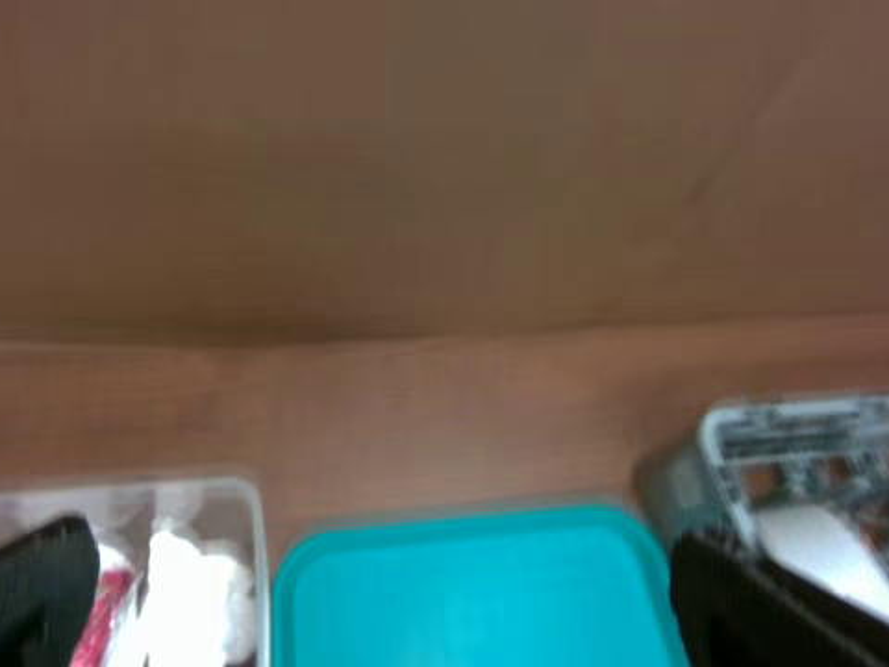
How far does the TCP still need to travel forward to reach the level of the teal tray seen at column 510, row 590, in centimeters? Just the number. Answer: 26.0
How far must the end effector travel sideways and vertically to aim directly at the teal tray, in centimeters? Just the number. Count right and down as positive. Answer: (9.6, 31.0)
